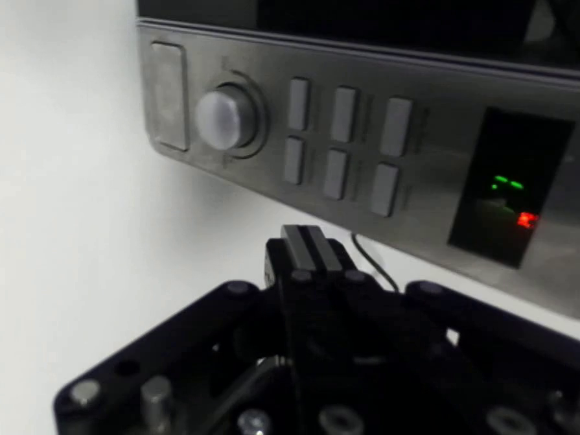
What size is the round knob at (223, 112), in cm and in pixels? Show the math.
Physical size ≈ 2.9 cm
Edge pixels: (212, 91), (240, 146)
Size in the image = √((240 − 212)² + (146 − 91)²) = 62 px
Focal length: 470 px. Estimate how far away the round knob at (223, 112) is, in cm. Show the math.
Depth = focal length × physical size / size in the image = 470 × 2.9 / 62 = 22.0 cm
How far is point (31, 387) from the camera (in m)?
0.294
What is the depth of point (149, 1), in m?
0.248
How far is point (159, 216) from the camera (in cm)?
32.8
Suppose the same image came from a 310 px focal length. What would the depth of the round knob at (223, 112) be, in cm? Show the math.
Depth = focal length × physical size / size in the image = 310 × 2.9 / 62 = 14.5 cm
